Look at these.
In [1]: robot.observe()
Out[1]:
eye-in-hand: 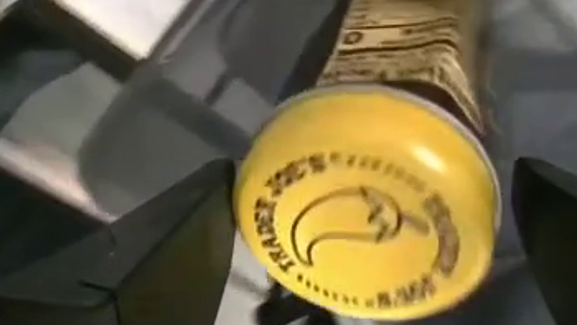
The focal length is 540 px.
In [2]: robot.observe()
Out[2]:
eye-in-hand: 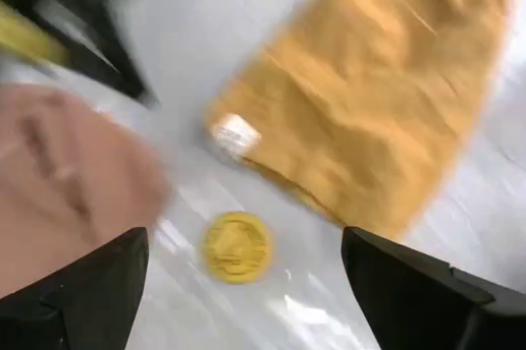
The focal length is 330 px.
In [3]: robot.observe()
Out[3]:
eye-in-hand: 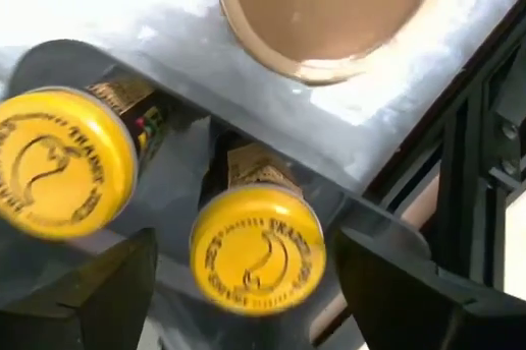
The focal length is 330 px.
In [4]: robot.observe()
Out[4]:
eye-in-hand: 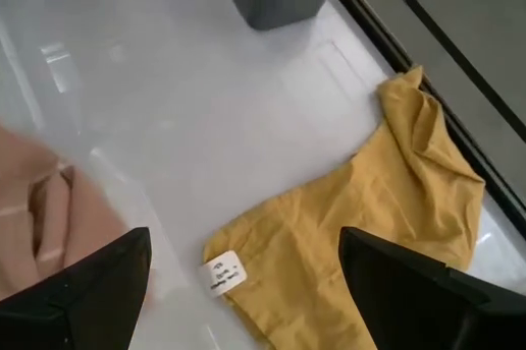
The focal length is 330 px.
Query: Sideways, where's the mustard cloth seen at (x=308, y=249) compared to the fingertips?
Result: Right: 8.8 cm.
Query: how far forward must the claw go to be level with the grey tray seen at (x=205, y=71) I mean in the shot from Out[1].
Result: 12.6 cm.
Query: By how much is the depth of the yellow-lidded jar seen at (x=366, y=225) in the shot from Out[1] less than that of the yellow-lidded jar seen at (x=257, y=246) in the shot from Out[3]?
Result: 2.1 cm.
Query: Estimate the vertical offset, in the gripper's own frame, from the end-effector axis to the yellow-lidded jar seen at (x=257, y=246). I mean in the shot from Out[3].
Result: Down: 0.4 cm.
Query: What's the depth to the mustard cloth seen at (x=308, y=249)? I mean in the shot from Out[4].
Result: 35.9 cm.
